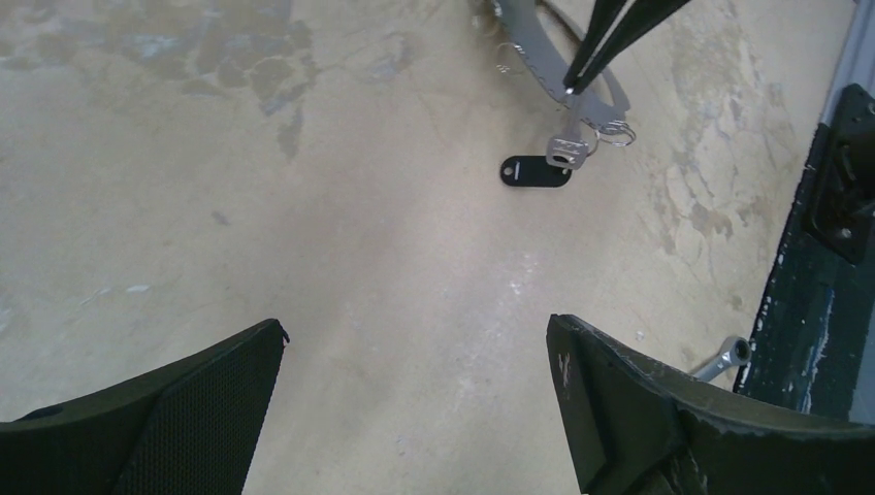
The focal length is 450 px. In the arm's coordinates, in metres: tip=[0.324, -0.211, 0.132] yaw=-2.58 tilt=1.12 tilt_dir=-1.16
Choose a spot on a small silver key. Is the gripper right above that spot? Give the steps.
Small silver key: pixel (566, 144)
Going straight down, the gripper lands at: (369, 342)
Gap right in the picture ≈ 0.112 m
Gap up in the picture ≈ 0.122 m
Picture right, in the arm's axes = (cos(yaw), sin(yaw)) = (cos(-2.58), sin(-2.58)) = (-0.846, -0.533)
Picture up, in the arm's axes = (-sin(yaw), cos(yaw)) = (0.533, -0.846)
Move = gap right × picture right + gap up × picture up = 0.112 × (-0.846, -0.533) + 0.122 × (0.533, -0.846) = (-0.030, -0.163) m
Goal = tip + move = (0.324, -0.211) + (-0.030, -0.163) = (0.294, -0.374) m
Distance to move = √((-0.030)² + (-0.163)²) = 0.166 m
Lined up (within 0.02 m)? 0.166 ≥ 0.02, so no
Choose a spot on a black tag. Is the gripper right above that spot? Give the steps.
Black tag: pixel (526, 170)
Going straight down, the gripper lands at: (369, 342)
Gap right in the picture ≈ 0.103 m
Gap up in the picture ≈ 0.121 m
Picture right, in the arm's axes = (cos(yaw), sin(yaw)) = (cos(-2.58), sin(-2.58)) = (-0.846, -0.533)
Picture up, in the arm's axes = (-sin(yaw), cos(yaw)) = (0.533, -0.846)
Move = gap right × picture right + gap up × picture up = 0.103 × (-0.846, -0.533) + 0.121 × (0.533, -0.846) = (-0.023, -0.157) m
Goal = tip + move = (0.324, -0.211) + (-0.023, -0.157) = (0.301, -0.368) m
Distance to move = √((-0.023)² + (-0.157)²) = 0.159 m
Lined up (within 0.02 m)? 0.159 ≥ 0.02, so no
